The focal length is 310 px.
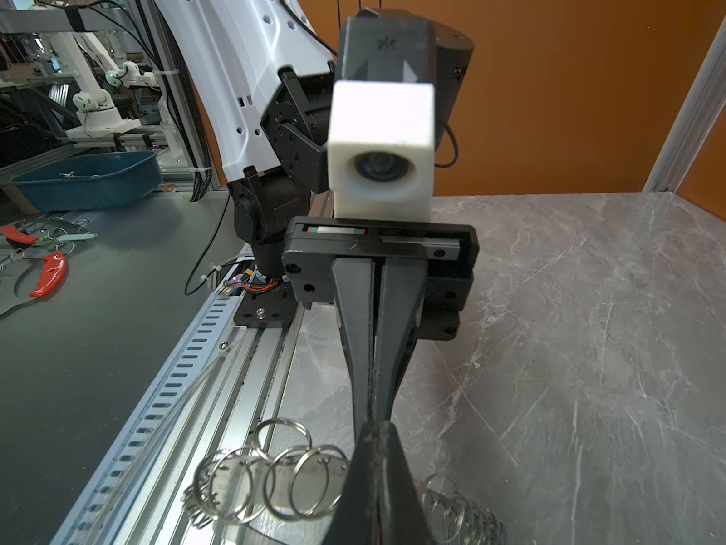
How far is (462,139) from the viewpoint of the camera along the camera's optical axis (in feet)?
2.030

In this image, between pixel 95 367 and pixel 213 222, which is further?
pixel 213 222

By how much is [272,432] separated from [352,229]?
0.696 feet

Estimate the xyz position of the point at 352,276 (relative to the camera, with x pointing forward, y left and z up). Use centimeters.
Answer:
(14.0, 0.4, -0.1)

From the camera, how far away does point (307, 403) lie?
299 millimetres

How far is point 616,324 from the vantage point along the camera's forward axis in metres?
0.348

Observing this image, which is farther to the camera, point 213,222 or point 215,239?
point 213,222

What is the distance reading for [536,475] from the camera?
239 millimetres

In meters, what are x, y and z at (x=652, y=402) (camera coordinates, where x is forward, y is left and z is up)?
(0.276, -0.270, -0.113)

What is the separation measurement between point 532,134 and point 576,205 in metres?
0.162

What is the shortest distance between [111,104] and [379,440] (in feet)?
4.521

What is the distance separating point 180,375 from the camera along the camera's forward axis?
332 mm

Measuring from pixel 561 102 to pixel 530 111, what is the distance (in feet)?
0.194

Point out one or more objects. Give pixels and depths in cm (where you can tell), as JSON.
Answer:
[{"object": "keyring", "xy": [277, 482]}, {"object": "blue tub", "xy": [89, 179], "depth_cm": 59.4}]

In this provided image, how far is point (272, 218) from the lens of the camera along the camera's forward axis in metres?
0.349

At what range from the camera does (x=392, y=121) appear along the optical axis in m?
0.088

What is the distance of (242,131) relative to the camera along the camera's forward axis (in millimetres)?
316

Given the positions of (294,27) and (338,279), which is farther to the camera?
(294,27)
